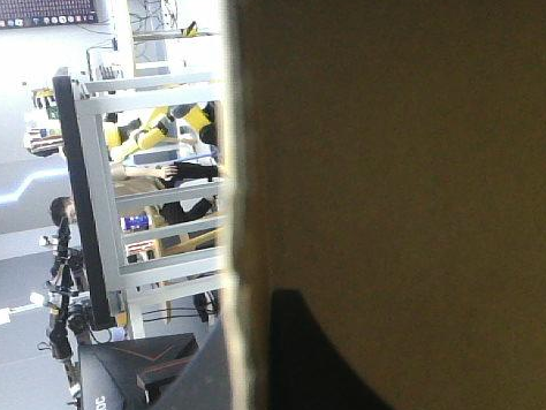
<question>Let me know the depth of pixel (62, 397).
A. 1.95 metres B. 8.84 metres C. 5.34 metres D. 3.22 metres</question>
<answer>D</answer>
<question>What is the depth value of pixel (103, 409)?
A. 1.45 metres B. 0.90 metres</question>
<answer>A</answer>
<question>How far into the scene is pixel (86, 221), counting from the camera?
A. 0.62 metres B. 1.34 metres C. 0.28 metres D. 0.13 metres</question>
<answer>B</answer>
<question>closest to cam between pixel (9, 8) and pixel (287, 374)?
A. pixel (9, 8) B. pixel (287, 374)</question>
<answer>B</answer>
